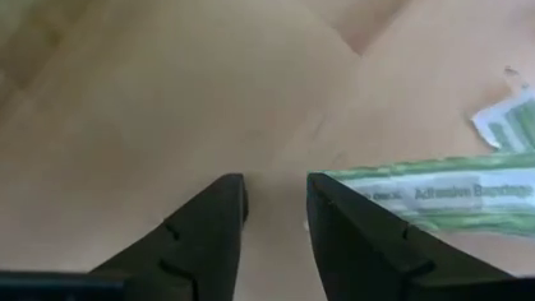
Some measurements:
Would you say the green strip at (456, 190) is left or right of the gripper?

right

